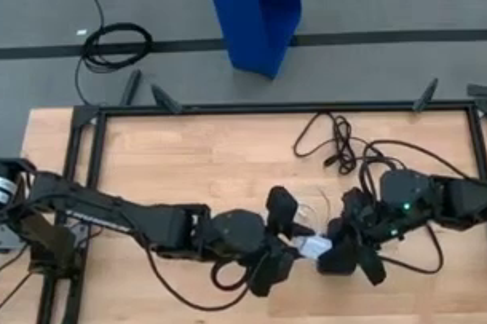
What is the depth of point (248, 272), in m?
0.88
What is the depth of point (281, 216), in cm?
79.9
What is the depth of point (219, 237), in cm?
71.9
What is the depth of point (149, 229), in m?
0.73
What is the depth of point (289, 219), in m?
0.80
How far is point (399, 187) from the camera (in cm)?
76.3
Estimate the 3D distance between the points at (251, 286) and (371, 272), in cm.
20.7
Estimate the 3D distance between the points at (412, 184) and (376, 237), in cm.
12.5
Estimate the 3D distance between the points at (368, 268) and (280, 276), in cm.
13.7
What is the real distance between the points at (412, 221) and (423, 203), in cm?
5.3
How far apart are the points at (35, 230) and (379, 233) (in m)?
0.55
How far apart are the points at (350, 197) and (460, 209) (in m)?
0.17
